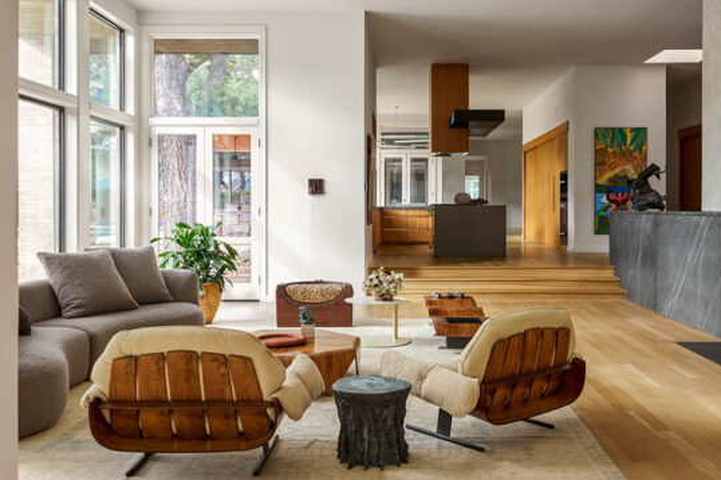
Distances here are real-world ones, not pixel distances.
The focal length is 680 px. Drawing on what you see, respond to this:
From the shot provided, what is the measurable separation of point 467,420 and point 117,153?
5.82 m

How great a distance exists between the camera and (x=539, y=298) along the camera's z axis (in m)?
8.26

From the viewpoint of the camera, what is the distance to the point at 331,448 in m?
3.36

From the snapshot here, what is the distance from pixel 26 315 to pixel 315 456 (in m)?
2.25

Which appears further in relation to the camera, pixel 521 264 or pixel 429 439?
pixel 521 264

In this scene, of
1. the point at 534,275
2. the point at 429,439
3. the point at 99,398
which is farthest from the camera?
the point at 534,275

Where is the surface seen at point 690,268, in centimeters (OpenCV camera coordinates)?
(324, 28, 646)

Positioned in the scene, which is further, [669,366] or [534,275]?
[534,275]

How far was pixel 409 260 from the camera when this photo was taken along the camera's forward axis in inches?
398

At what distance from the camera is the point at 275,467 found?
10.2ft

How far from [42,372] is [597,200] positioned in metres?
9.30

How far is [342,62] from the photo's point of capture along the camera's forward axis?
8175 mm

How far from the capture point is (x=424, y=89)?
1333 cm

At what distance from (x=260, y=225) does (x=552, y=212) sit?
6620mm

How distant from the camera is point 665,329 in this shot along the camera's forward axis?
6368 mm

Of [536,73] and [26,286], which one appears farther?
[536,73]

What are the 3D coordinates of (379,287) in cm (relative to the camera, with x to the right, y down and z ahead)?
(17, 40, 572)

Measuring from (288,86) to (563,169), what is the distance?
5.78 m

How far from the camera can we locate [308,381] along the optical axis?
3191mm

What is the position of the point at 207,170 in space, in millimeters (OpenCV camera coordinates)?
(-1863, -847, 8385)

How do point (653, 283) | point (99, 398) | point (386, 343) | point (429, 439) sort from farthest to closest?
point (653, 283) > point (386, 343) > point (429, 439) > point (99, 398)

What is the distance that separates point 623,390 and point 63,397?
11.0 ft

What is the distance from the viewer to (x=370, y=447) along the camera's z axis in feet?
10.1
